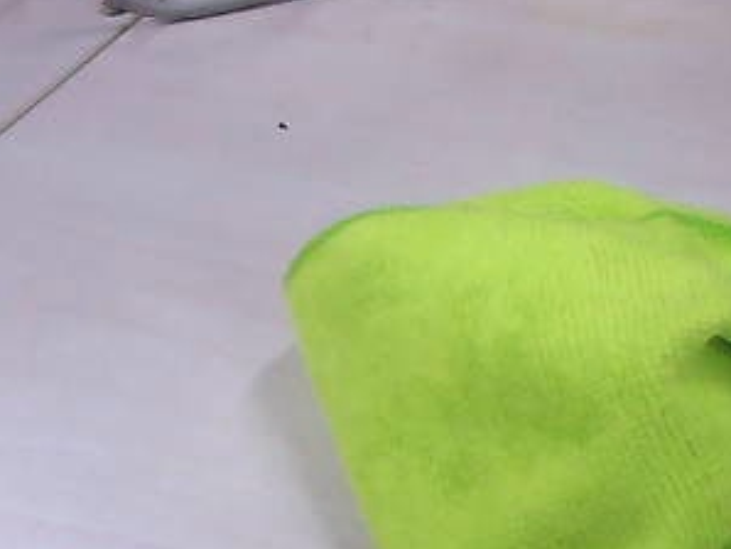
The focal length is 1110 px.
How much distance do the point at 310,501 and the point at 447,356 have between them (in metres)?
0.07

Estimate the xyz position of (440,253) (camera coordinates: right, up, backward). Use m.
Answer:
(0.017, 0.005, -0.249)

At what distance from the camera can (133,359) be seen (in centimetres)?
33.0

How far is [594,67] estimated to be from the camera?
44.0 cm

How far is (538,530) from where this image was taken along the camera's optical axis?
217mm

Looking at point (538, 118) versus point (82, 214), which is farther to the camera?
point (538, 118)

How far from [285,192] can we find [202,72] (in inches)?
3.69

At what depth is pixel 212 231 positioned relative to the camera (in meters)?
0.38

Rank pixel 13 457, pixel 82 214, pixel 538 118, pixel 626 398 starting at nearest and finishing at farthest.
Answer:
1. pixel 626 398
2. pixel 13 457
3. pixel 82 214
4. pixel 538 118

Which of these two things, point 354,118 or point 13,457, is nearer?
point 13,457

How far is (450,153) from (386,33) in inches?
3.72

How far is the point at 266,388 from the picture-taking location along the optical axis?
316 mm

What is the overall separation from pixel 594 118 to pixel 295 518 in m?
0.20

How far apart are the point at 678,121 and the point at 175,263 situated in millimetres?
188

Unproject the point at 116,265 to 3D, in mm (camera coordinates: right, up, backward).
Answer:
(-79, 2, -365)

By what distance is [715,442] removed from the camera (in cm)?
21.0

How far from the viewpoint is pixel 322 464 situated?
0.29 metres

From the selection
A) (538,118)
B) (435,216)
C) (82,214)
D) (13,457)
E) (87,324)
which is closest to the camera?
(435,216)

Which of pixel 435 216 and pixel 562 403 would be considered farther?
pixel 435 216

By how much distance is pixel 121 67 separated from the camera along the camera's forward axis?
0.46 metres

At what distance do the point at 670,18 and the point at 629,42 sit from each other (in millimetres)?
28

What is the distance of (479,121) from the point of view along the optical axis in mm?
416

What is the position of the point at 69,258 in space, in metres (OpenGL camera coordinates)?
(-0.095, 0.005, -0.369)
